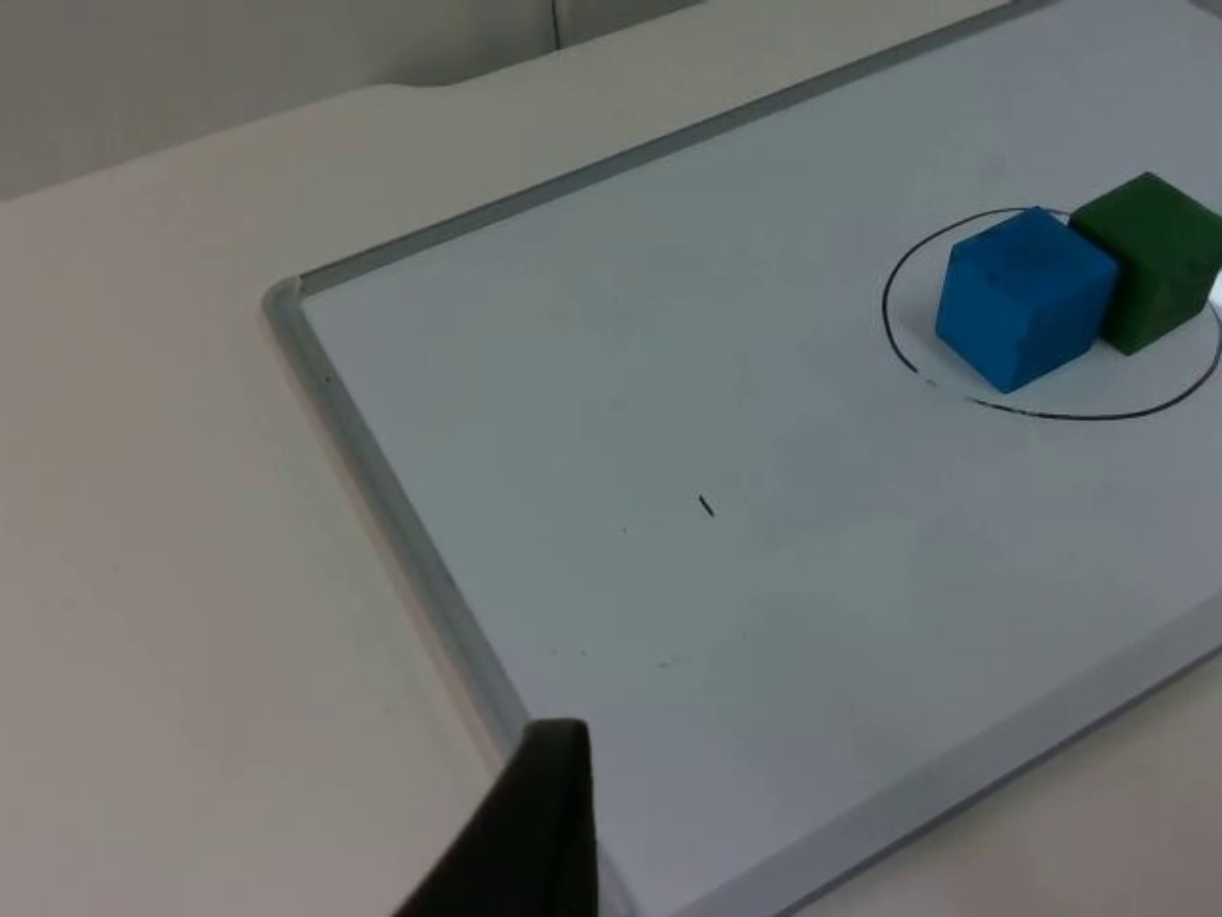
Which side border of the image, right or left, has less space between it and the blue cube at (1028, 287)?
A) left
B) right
B

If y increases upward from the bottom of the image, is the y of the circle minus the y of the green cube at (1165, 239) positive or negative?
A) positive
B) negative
B

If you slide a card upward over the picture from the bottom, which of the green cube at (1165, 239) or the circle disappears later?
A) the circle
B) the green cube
B

